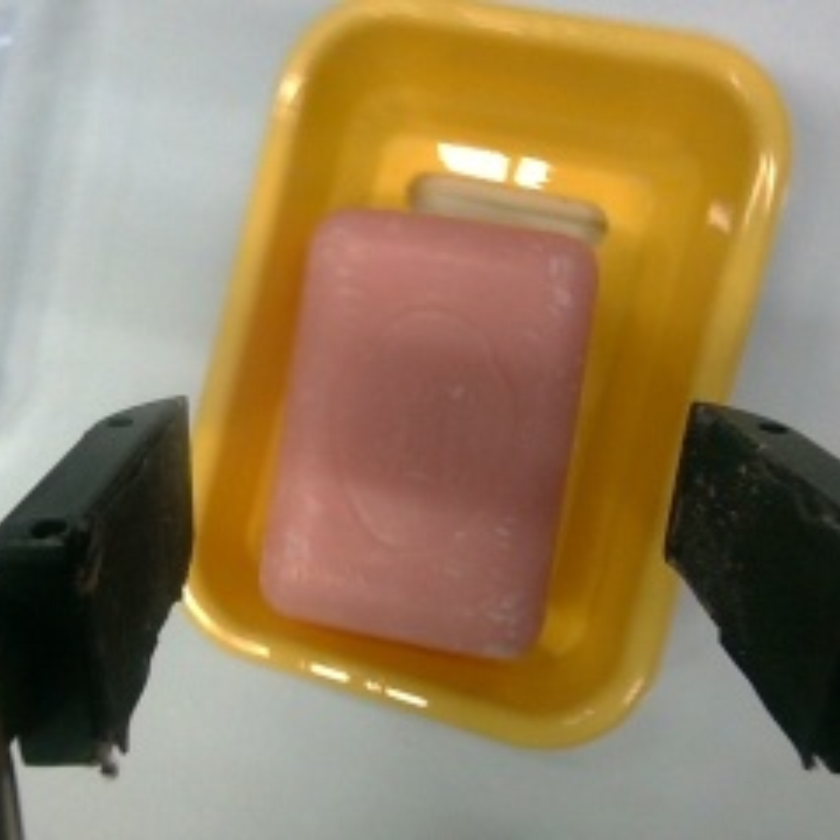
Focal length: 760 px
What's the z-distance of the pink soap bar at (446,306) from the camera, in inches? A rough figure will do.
5 in from the camera.

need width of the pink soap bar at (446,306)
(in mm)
50 mm wide.

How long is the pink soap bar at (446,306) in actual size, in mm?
It's about 75 mm long.

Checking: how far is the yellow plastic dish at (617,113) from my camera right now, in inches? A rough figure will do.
Maybe 6 in.

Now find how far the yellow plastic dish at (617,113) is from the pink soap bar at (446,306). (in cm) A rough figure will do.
My estimate is 5 cm.

